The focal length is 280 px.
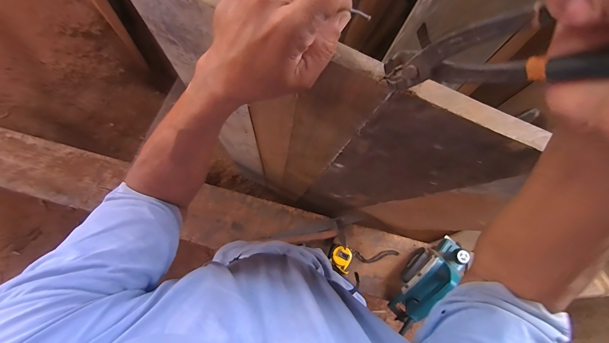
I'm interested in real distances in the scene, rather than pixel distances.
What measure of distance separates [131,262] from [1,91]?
1499 millimetres

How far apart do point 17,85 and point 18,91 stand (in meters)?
0.021

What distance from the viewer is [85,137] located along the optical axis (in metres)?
1.293

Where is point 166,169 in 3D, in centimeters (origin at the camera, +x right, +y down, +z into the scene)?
(-15.9, -0.2, 31.9)

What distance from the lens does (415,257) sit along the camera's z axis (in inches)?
30.64

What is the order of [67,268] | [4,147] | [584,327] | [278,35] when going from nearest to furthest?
[278,35] → [67,268] → [4,147] → [584,327]

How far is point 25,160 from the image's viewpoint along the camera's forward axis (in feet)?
2.878

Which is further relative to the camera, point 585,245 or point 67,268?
point 67,268

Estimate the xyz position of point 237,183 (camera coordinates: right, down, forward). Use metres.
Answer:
(-0.319, 0.058, 1.313)

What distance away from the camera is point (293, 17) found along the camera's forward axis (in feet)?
0.615

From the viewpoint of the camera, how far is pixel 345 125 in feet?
1.156

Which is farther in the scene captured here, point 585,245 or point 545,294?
point 545,294

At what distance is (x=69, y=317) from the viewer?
0.677 ft

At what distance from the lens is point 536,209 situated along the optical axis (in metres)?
0.216

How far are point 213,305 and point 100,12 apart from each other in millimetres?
1354

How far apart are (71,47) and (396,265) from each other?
4.886 feet

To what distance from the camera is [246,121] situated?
525 mm

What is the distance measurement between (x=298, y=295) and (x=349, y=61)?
0.886 ft

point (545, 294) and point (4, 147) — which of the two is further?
point (4, 147)

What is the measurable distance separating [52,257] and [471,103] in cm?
40.3

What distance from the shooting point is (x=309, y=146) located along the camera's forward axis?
0.488 meters

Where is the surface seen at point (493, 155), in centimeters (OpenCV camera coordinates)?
(19.2, -1.6, 28.1)

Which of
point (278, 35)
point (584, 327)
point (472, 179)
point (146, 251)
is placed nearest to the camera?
point (278, 35)
